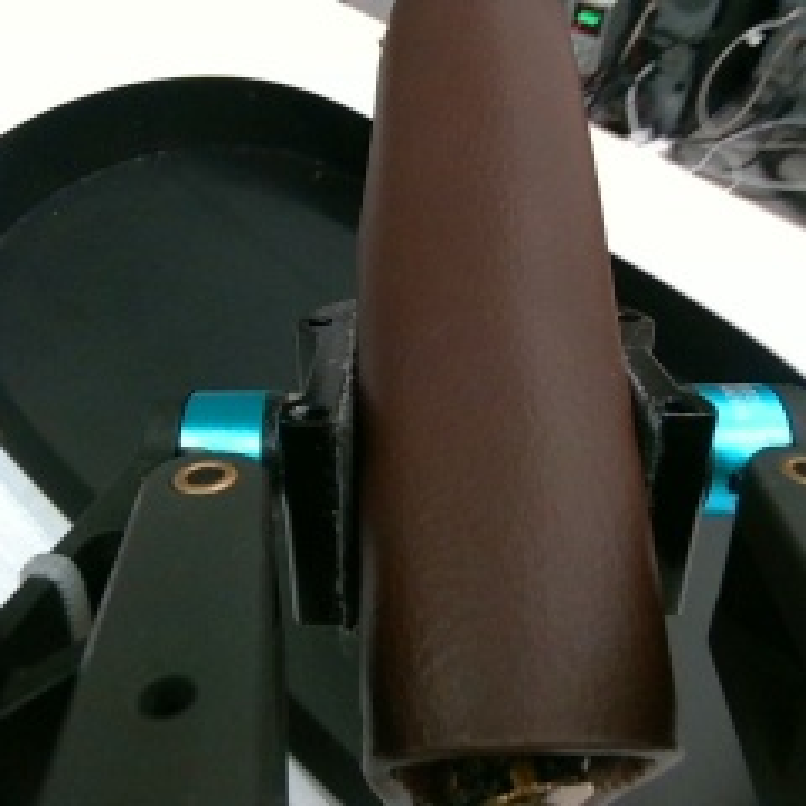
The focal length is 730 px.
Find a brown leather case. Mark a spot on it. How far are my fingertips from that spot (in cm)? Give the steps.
Where the fingertips would meet: at (466, 445), depth ≈ 11.2 cm
Brown leather case: at (498, 418), depth ≈ 8.0 cm
Forward = object depth − fingertip depth = 8.0 − 11.2 = -3.2 cm
Right of the fingertips ≈ 0.1 cm
Down from the fingertips ≈ -0.5 cm
Total distance = √(forward² + right² + down²) = √((-3.2)² + 0.1² + (-0.5)²) = 3.2 cm
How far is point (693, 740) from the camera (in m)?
0.162
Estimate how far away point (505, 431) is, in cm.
7.9
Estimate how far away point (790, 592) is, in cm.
6.5
